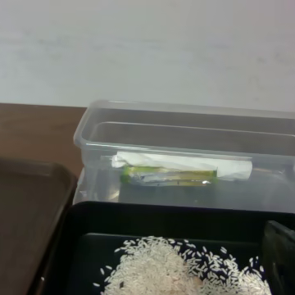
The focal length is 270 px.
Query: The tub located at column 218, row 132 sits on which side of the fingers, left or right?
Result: right
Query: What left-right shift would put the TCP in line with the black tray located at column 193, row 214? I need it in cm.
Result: right: 7.5
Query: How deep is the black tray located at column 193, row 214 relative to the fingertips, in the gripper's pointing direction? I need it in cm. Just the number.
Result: 16.5
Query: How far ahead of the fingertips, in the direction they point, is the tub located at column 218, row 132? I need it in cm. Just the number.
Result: 29.6
